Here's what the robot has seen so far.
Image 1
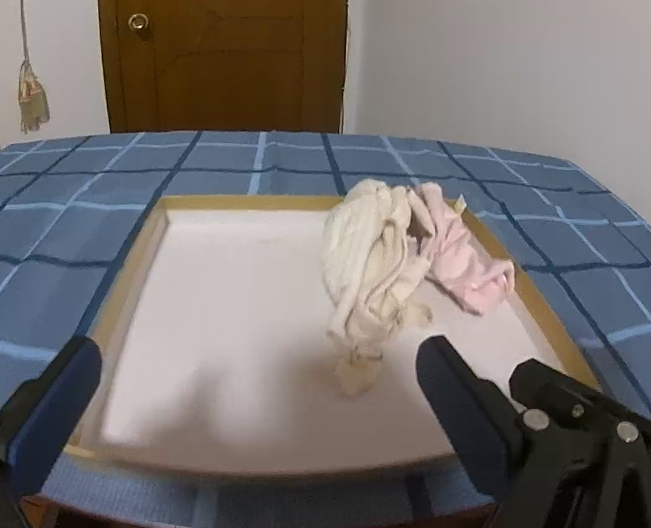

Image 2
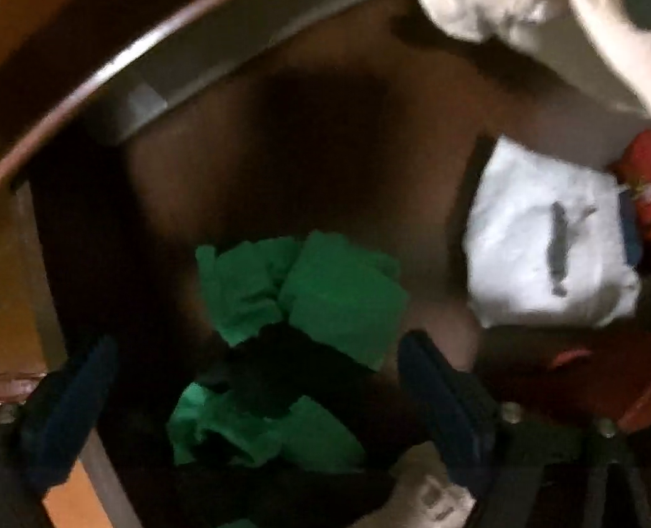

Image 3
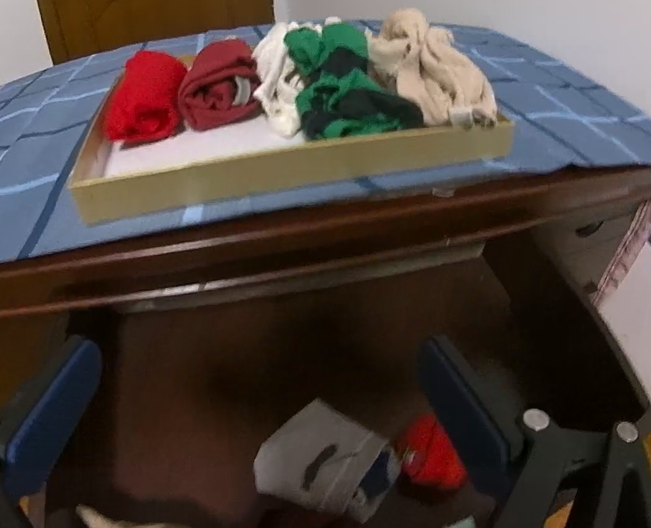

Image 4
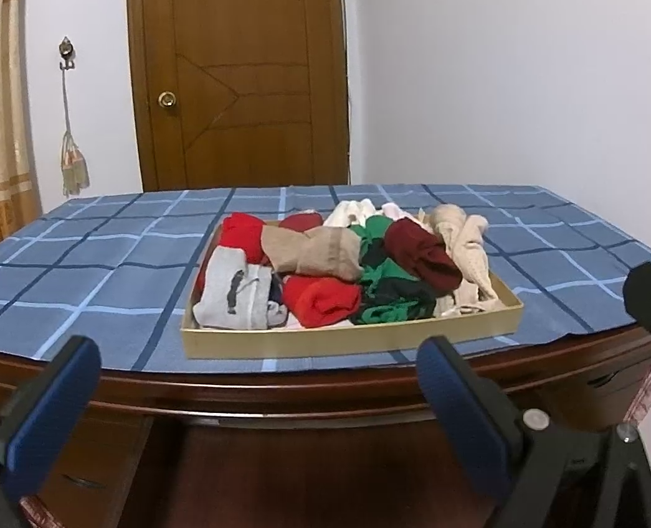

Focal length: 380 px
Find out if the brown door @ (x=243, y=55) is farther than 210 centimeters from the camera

no

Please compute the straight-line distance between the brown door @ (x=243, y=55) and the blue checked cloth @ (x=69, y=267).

116 centimeters

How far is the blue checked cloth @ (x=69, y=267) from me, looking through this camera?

43 centimeters

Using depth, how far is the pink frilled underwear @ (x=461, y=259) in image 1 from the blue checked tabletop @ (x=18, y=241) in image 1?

41 centimeters

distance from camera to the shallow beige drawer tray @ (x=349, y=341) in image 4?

30 centimeters

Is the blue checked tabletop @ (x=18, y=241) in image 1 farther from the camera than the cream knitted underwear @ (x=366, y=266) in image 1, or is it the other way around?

the blue checked tabletop

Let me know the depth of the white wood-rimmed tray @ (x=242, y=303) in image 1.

27 centimeters

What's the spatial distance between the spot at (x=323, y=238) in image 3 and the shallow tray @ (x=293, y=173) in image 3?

4 centimeters

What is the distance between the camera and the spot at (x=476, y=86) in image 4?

93 centimeters

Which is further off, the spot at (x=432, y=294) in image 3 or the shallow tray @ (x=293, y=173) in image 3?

the spot at (x=432, y=294) in image 3

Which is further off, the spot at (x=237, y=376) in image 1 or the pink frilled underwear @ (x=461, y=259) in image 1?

the pink frilled underwear @ (x=461, y=259) in image 1

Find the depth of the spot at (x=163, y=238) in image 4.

52 centimeters

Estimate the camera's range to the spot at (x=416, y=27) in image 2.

18 centimeters

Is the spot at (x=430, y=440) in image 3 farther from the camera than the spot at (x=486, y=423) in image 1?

yes

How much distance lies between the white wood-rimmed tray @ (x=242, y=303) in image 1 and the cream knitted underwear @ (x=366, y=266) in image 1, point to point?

9 centimeters

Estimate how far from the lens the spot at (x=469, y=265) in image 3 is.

40 centimeters

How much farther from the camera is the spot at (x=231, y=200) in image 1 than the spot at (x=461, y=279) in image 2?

18 centimeters

